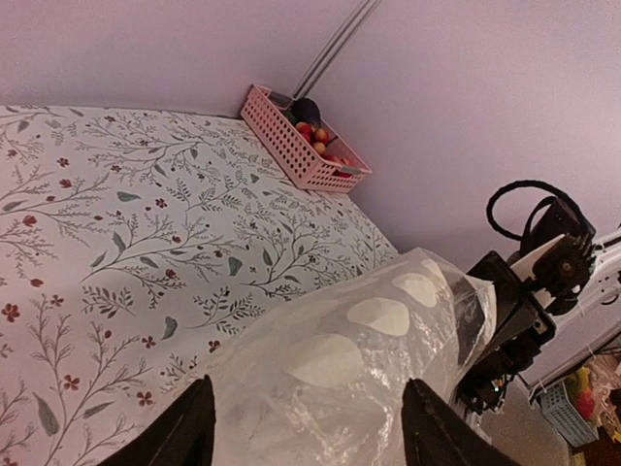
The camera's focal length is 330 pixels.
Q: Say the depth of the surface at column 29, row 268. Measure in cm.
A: 22.6 cm.
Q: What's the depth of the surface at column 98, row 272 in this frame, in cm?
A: 27.6 cm.
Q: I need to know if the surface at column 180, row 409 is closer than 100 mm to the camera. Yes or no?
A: Yes.
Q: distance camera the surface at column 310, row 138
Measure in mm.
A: 709 mm.
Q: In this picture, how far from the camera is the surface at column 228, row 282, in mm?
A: 377 mm.
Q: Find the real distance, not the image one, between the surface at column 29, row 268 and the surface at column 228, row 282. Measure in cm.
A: 22.2 cm.
